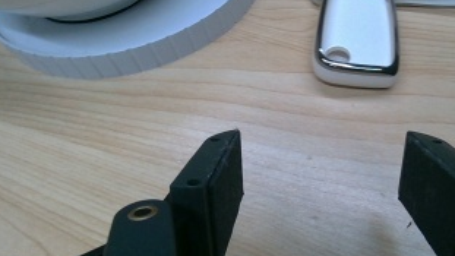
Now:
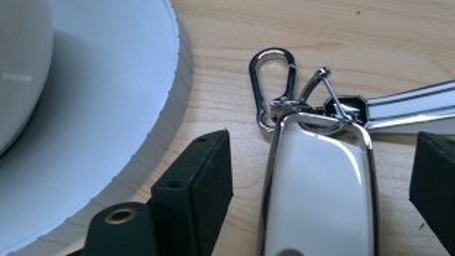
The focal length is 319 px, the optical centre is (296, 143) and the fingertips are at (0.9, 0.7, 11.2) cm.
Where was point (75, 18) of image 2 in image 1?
out of view
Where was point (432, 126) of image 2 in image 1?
out of view
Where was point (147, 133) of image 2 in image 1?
out of view
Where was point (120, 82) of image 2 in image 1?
out of view
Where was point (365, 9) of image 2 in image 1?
out of view
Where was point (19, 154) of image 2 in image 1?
[148, 3]
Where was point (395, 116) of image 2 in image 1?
out of view
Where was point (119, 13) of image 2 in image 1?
out of view
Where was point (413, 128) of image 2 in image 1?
out of view
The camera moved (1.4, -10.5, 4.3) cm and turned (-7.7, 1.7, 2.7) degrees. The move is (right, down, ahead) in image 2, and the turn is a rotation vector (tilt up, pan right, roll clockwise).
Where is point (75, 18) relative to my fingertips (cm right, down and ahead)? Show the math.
Match in image 1: out of view, so can't triangulate
Estimated depth ≈ 15.4 cm
Right of the camera = (x - centre x) * depth / focal length = (75 - 296) * 15.4 / 319 = -10.7 cm
Down from the camera = (y - centre y) * depth / focal length = (18 - 143) * 15.4 / 319 = -6.0 cm
From the fingertips = (right, down, depth) - fingertips = (-10.7, -6.0, 15.4) - (0.9, 0.7, 11.2) = (-11.6, -6.7, 4.2) cm
If I closed now, would that point be between the fingertips? no
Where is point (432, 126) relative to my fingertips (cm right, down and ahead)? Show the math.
Match in image 1: out of view, so can't triangulate
Estimated depth ≈ 12.9 cm
Right of the camera = (x - centre x) * depth / focal length = (432 - 296) * 12.9 / 319 = 5.5 cm
Down from the camera = (y - centre y) * depth / focal length = (126 - 143) * 12.9 / 319 = -0.7 cm
From the fingertips = (right, down, depth) - fingertips = (5.5, -0.7, 12.9) - (0.9, 0.7, 11.2) = (4.6, -1.4, 1.7) cm
If I closed now, would that point be between the fingertips? no
